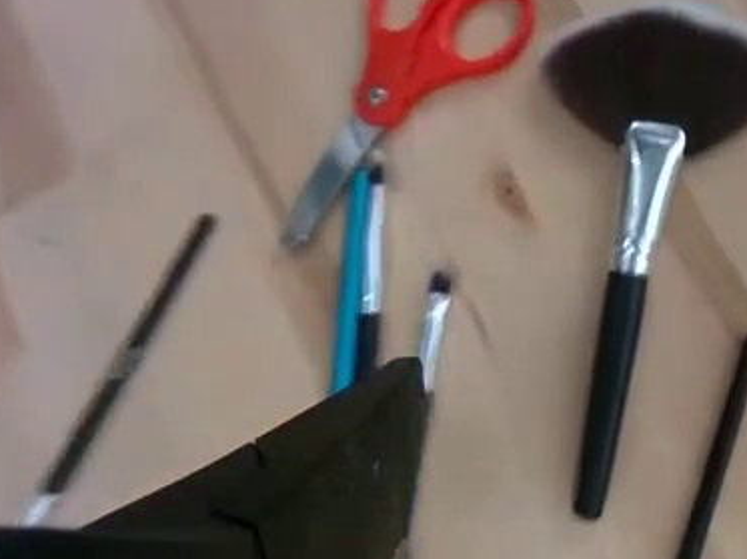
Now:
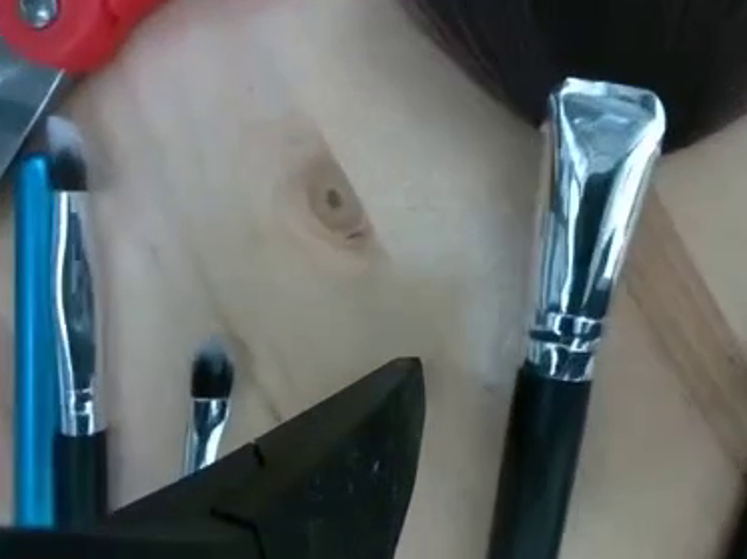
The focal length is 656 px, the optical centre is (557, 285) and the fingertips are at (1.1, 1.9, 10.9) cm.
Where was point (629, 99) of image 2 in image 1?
[666, 130]
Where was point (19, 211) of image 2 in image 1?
[354, 196]
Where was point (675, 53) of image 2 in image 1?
[691, 106]
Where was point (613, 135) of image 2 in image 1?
[658, 148]
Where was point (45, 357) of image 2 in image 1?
[357, 272]
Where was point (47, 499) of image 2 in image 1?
[352, 350]
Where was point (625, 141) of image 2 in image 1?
[664, 151]
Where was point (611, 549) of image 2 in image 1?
[659, 385]
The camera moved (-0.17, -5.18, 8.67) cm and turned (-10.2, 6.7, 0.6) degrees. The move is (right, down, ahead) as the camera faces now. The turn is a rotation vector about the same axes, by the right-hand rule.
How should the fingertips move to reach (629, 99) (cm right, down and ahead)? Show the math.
Same point in image 1: (666, 130)
Lens distortion: small
Without the rotation = (666, 130) rotated by (10.2, -6.7, -0.6) degrees = (590, 2)
Shift in y = 2 - 99 = -97 px
Pixels from centre = 2 - 285 = -283 px
Depth = (focal length · move down - pixels from centre · move ahead) / shift = (656 · (-5.18) - (-283) · 8.67) / (-97) = (-3398.08 - (-2453.61)) / (-97) = -944.47 / (-97) = 9.7 cm
Right of the camera = (x - centre x) · depth / focal length = (629 - 557) · 9.7 / 656 = 1.1 cm
Down from the camera = (y - centre y) · depth / focal length = (99 - 285) · 9.7 / 656 = -2.8 cm
From the fingertips = (right, down, depth) - fingertips = (1.1, -2.8, 9.7) - (1.1, 1.9, 10.9) = (0.0, -4.7, -1.2) cm
Between the fingers? no
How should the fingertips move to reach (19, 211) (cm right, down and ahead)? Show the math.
Same point in image 1: (354, 196)
Lens distortion: small
Without the rotation = (354, 196) rotated by (10.2, -6.7, -0.6) degrees = (254, 68)
Shift in x = 254 - 19 = 235 px
Pixels from centre = 254 - 557 = -303 px
Depth = (focal length · move right - pixels from centre · move ahead) / shift = (656 · (-0.17) - (-303) · 8.67) / 235 = (-111.52 - (-2627.01)) / 235 = 2515.49 / 235 = 10.7 cm
Right of the camera = (x - centre x) · depth / focal length = (19 - 557) · 10.7 / 656 = -8.8 cm
Down from the camera = (y - centre y) · depth / focal length = (211 - 285) · 10.7 / 656 = -1.2 cm
From the fingertips = (right, down, depth) - fingertips = (-8.8, -1.2, 10.7) - (1.1, 1.9, 10.9) = (-9.9, -3.1, -0.2) cm
Between the fingers? no
